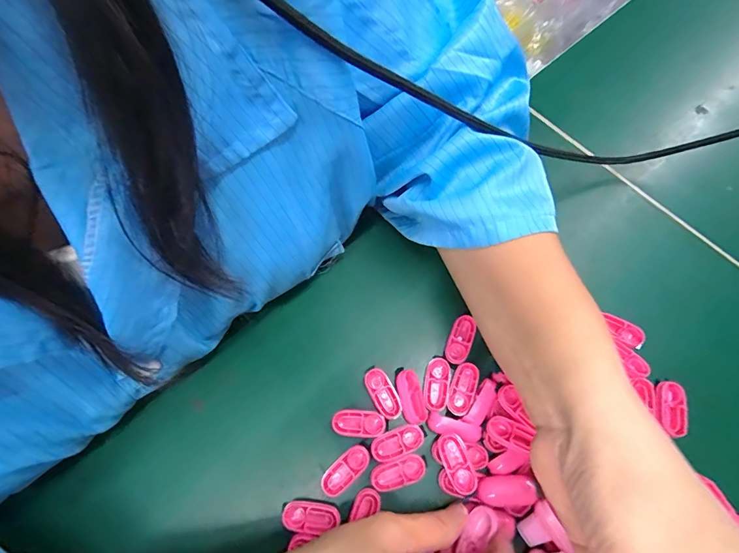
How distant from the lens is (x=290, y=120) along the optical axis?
0.18 meters

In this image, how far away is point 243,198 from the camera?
0.639 feet

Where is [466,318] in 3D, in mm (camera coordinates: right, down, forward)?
(68, 30, 266)

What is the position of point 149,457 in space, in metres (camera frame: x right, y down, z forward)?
(-0.161, 0.132, 0.275)

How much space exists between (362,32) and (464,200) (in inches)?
3.83

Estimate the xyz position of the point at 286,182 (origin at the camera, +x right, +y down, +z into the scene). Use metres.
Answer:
(-0.044, -0.050, 0.201)

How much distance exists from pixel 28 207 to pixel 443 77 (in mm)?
210

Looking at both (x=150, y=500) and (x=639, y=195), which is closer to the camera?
(x=150, y=500)

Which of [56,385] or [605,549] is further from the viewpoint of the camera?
[56,385]

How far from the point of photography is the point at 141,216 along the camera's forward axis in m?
0.17

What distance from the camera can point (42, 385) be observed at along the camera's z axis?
195 mm

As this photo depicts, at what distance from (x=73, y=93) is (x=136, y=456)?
0.24m

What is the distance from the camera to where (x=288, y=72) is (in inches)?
6.78

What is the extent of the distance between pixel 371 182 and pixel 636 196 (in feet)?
0.74

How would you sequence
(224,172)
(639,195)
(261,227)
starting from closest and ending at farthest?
(224,172) → (261,227) → (639,195)

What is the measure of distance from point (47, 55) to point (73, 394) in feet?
0.56

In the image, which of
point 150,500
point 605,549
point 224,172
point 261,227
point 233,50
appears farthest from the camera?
point 150,500

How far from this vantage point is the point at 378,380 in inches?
10.01

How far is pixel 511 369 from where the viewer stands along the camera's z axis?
0.19 metres

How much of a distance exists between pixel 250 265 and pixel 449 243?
4.65 inches

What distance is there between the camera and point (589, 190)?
0.33 meters

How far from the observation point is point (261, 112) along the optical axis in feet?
0.58
